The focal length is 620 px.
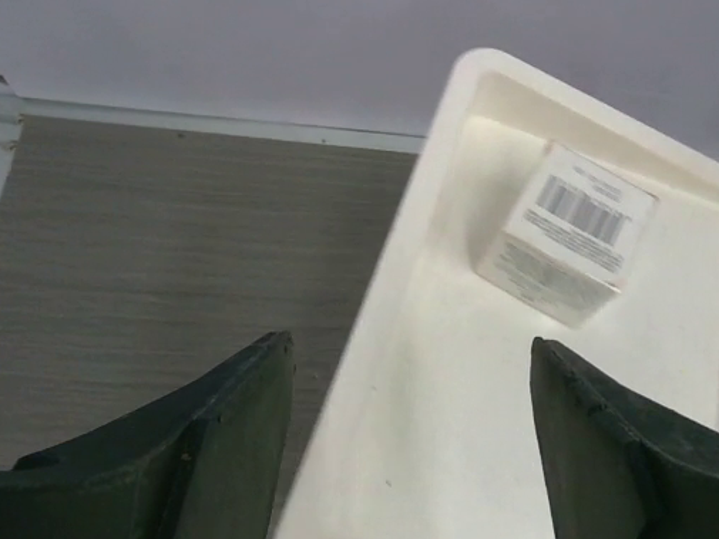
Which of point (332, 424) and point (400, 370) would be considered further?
point (400, 370)

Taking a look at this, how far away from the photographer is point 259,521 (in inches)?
4.72

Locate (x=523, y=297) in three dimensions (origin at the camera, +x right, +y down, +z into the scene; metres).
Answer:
(0.080, 0.014, 0.293)

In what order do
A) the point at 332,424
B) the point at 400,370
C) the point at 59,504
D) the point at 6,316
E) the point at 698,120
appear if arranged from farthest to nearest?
1. the point at 698,120
2. the point at 6,316
3. the point at 400,370
4. the point at 332,424
5. the point at 59,504

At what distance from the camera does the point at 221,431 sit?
96mm

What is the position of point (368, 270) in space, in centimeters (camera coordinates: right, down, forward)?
(0.9, 0.1, 55.2)

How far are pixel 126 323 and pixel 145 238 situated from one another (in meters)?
0.077

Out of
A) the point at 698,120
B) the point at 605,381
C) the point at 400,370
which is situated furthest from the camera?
the point at 698,120

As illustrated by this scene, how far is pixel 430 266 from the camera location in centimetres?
29.8

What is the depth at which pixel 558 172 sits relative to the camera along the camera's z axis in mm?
269

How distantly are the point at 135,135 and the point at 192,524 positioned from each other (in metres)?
0.557

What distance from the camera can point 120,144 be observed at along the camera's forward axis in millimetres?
583

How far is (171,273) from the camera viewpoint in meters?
0.537

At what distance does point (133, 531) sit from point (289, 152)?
54.4 centimetres

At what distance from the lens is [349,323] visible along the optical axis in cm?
53.2

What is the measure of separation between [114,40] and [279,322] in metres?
0.272

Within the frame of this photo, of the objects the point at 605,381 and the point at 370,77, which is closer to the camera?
the point at 605,381

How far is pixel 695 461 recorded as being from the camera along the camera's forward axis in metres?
0.068

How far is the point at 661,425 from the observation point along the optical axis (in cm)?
8.3

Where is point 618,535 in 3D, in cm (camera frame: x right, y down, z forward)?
(3.5, 3.6, 7.9)

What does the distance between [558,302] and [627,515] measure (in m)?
0.213

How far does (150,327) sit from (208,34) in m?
0.245

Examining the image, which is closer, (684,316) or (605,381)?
(605,381)
